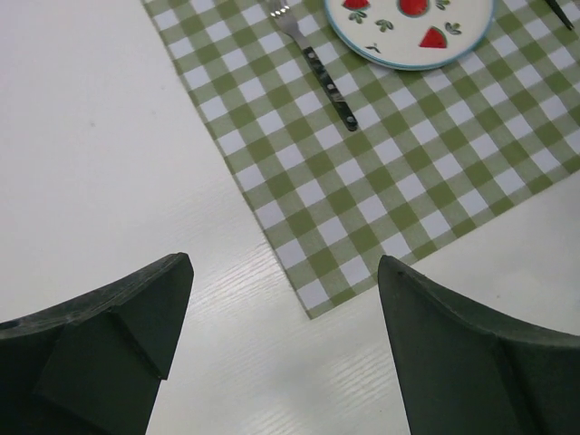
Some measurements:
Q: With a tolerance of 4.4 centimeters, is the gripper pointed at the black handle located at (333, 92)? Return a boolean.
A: False
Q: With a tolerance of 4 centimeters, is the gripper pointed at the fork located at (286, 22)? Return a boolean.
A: False
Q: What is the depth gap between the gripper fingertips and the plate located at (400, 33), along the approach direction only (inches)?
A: 14.3 inches
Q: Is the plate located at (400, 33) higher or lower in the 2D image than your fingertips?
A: Higher
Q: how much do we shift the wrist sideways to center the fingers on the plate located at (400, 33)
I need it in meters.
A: Right by 0.128 meters
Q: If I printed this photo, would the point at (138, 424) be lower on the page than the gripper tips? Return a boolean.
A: True
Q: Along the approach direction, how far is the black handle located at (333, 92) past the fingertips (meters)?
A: 0.288 meters
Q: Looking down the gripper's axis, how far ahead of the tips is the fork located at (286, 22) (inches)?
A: 15.1 inches
